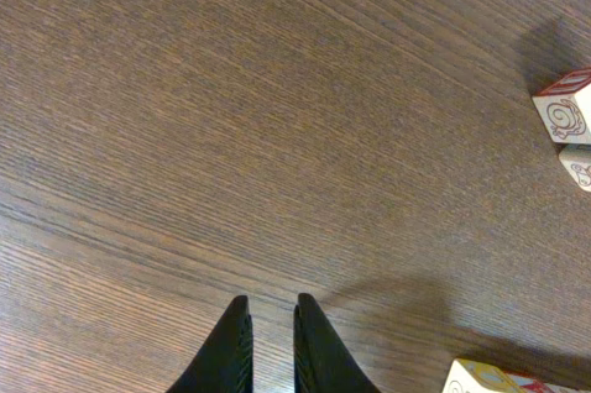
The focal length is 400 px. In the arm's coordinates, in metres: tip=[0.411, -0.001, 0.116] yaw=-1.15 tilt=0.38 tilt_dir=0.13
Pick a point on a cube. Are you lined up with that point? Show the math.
Cube: at (587, 105)
Spot straight below the gripper: (249, 214)
Offset right in the image ≈ 0.168 m
Offset up in the image ≈ 0.060 m
Image right, in the arm's axes = (cos(yaw), sin(yaw)) = (cos(-1.15), sin(-1.15)) = (0.408, -0.913)
Image up, in the arm's axes = (-sin(yaw), cos(yaw)) = (0.913, 0.408)
Move = offset right × image right + offset up × image up = 0.168 × (0.408, -0.913) + 0.060 × (0.913, 0.408) = (0.123, -0.129) m
Goal = tip + move = (0.411, -0.001) + (0.123, -0.129) = (0.534, -0.130) m
Length of the move = √(0.123² + (-0.129)²) = 0.178 m
Lined up (within 0.02 m)? 0.178 ≥ 0.02, so no
